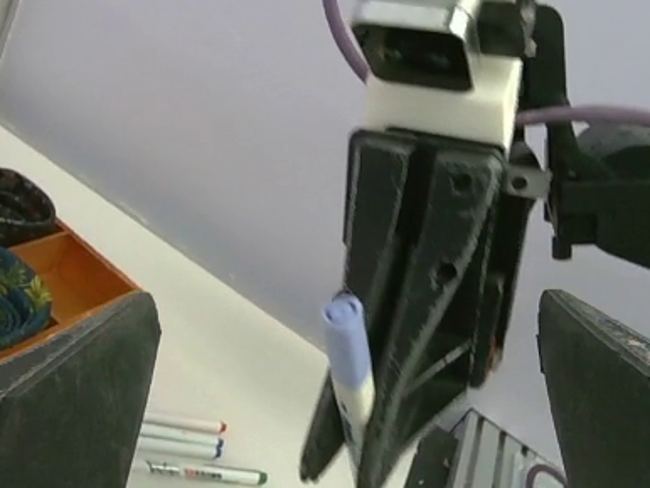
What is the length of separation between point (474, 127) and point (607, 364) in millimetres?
154

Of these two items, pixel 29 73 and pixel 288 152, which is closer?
pixel 288 152

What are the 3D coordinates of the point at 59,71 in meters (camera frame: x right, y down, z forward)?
(-0.318, -0.207, 0.792)

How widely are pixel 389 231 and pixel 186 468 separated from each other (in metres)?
0.33

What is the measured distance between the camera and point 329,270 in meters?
0.76

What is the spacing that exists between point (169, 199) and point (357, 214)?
1.934 ft

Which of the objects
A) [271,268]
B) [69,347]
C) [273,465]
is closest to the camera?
[69,347]

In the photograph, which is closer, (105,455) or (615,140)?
(105,455)

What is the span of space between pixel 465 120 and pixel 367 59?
0.04m

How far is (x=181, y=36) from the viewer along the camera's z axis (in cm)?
72.7

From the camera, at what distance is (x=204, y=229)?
79.6cm

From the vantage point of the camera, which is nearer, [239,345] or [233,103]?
[239,345]

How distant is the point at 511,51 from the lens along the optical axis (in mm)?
230

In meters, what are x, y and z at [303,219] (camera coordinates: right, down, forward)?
(-0.023, -0.028, 0.750)

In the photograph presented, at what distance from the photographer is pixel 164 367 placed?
576 millimetres

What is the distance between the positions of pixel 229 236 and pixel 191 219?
53 millimetres

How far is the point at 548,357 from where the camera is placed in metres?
0.14

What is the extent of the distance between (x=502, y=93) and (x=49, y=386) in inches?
7.52

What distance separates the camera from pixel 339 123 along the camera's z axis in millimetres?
701

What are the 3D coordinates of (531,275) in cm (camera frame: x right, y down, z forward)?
(21.4, 3.2, 67.5)

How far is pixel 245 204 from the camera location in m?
0.77

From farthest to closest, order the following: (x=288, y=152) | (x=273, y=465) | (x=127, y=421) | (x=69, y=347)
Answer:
1. (x=288, y=152)
2. (x=273, y=465)
3. (x=127, y=421)
4. (x=69, y=347)

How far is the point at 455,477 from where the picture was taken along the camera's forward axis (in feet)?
2.12
